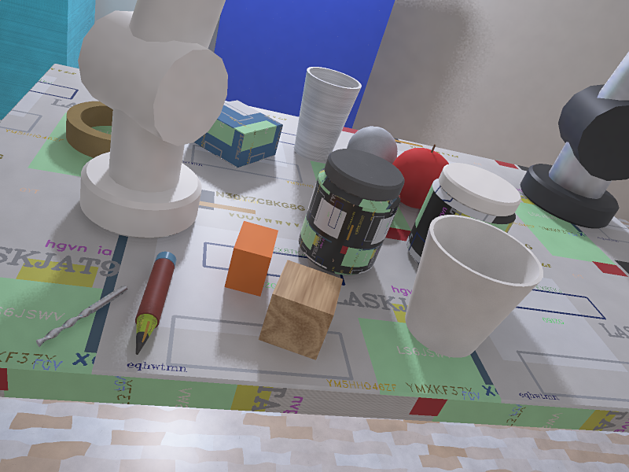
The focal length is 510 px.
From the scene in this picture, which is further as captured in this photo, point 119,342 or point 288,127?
point 288,127

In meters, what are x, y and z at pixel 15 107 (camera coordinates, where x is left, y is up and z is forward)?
(0.325, 0.140, 0.556)

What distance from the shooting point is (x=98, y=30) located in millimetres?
378

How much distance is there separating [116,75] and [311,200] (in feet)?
0.609

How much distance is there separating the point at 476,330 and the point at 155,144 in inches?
11.31

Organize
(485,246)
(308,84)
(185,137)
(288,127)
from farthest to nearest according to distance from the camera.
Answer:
(288,127) > (308,84) > (485,246) > (185,137)

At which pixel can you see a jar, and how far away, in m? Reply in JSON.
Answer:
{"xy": [351, 212], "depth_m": 0.424}

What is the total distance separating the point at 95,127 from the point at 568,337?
53.7 centimetres

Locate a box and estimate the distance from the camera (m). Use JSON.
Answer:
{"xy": [241, 135], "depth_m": 0.563}

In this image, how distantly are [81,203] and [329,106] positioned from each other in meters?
0.309

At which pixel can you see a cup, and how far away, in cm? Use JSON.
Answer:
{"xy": [324, 112], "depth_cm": 61.7}

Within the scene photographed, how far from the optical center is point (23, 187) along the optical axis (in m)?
0.441

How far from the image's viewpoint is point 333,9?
7.572ft

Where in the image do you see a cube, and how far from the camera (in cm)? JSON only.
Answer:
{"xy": [301, 309], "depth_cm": 34.8}

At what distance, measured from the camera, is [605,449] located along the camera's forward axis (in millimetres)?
1672

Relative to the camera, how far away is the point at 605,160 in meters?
0.685

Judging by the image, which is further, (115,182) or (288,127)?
(288,127)

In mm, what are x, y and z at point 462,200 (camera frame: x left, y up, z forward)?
(-135, 33, 465)

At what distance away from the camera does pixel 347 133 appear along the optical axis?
0.781 metres

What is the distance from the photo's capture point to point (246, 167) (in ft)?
1.940

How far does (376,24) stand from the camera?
93.37 inches
